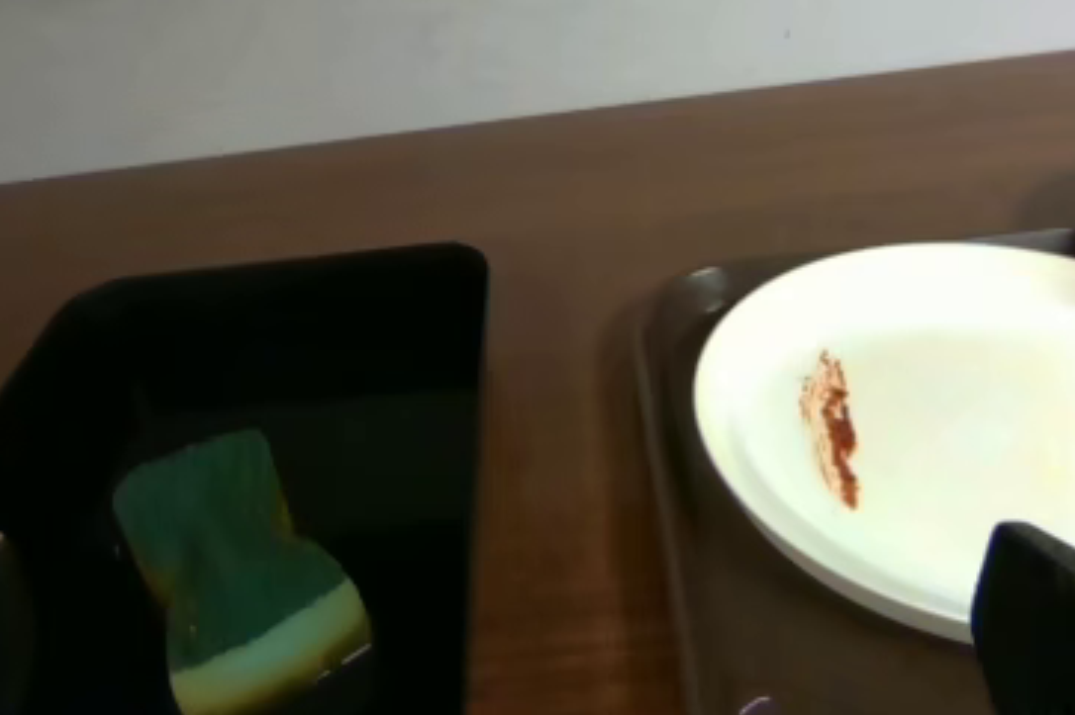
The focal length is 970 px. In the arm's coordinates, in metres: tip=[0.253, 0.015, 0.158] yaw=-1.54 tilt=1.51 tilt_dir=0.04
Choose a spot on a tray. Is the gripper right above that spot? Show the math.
Tray: at (827, 689)
Going straight down, the gripper lands: below the picture
Offset right in the picture ≈ 0.065 m
Offset up in the picture ≈ 0.100 m
Picture right, in the arm's axes = (cos(yaw), sin(yaw)) = (cos(-1.54), sin(-1.54)) = (0.031, -1.000)
Picture up, in the arm's axes = (-sin(yaw), cos(yaw)) = (1.000, 0.031)
Move = offset right × picture right + offset up × picture up = 0.065 × (0.031, -1.000) + 0.100 × (1.000, 0.031) = (0.102, -0.062) m
New position = tip + move = (0.253, 0.015) + (0.102, -0.062) = (0.355, -0.047) m
Distance to move = √(0.102² + (-0.062)²) = 0.119 m
Lined up (within 0.02 m)? 0.119 ≥ 0.02, so no
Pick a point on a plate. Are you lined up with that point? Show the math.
Plate: at (1073, 407)
Going straight down, the gripper lands: below the picture
Offset right in the picture ≈ 0.176 m
Offset up in the picture ≈ 0.195 m
Picture right, in the arm's axes = (cos(yaw), sin(yaw)) = (cos(-1.54), sin(-1.54)) = (0.031, -1.000)
Picture up, in the arm's axes = (-sin(yaw), cos(yaw)) = (1.000, 0.031)
Move = offset right × picture right + offset up × picture up = 0.176 × (0.031, -1.000) + 0.195 × (1.000, 0.031) = (0.200, -0.170) m
New position = tip + move = (0.253, 0.015) + (0.200, -0.170) = (0.453, -0.155) m
Distance to move = √(0.200² + (-0.170)²) = 0.262 m
Lined up (within 0.02 m)? 0.262 ≥ 0.02, so no
